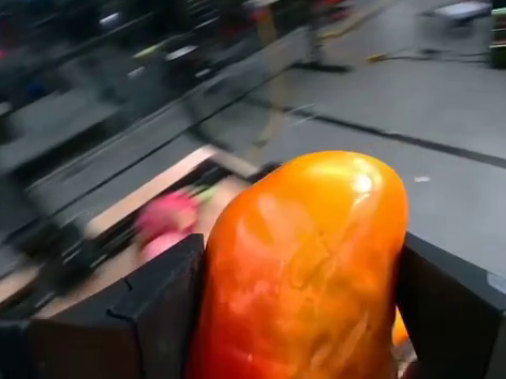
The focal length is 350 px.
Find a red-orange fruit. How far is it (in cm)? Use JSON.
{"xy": [302, 266], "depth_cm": 8.2}
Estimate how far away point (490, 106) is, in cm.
212.3
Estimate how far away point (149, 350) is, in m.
0.065
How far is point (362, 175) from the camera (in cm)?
9.2
